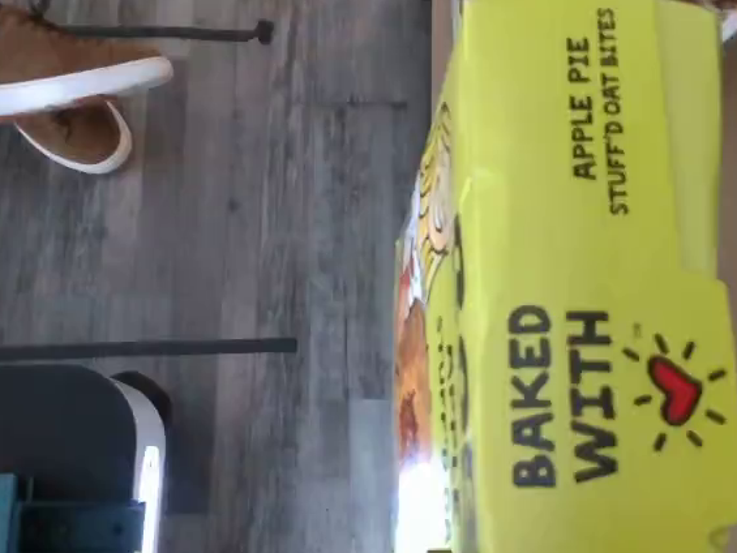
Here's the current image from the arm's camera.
| camera-to-pixel (245, 166) distance | 111 centimeters |
| pixel of the brown shoe | (43, 74) |
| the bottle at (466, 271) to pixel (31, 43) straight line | Bottle not found |
